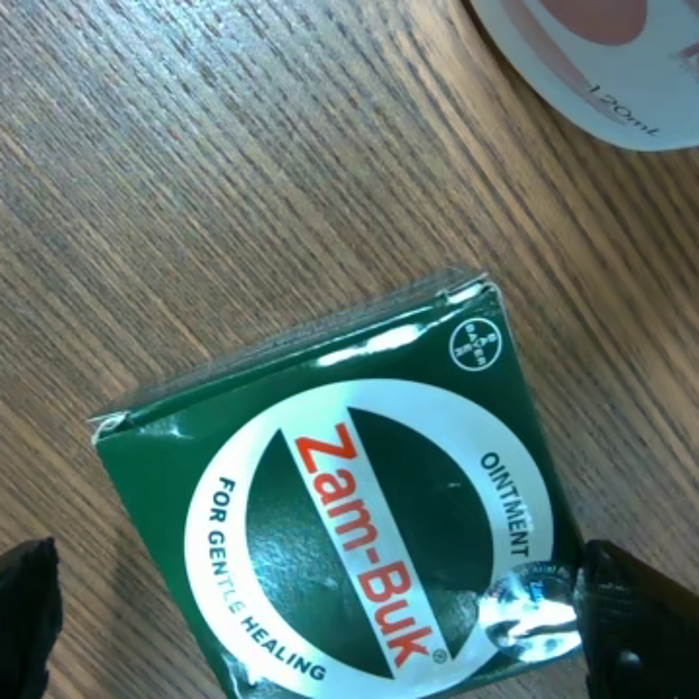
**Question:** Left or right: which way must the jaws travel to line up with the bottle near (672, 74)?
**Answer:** Right, that's it.

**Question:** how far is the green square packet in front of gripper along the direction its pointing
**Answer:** 5 millimeters from the fingertips.

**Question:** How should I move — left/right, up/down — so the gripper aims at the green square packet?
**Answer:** Shift it 2 millimeters to the right and 16 millimeters up.

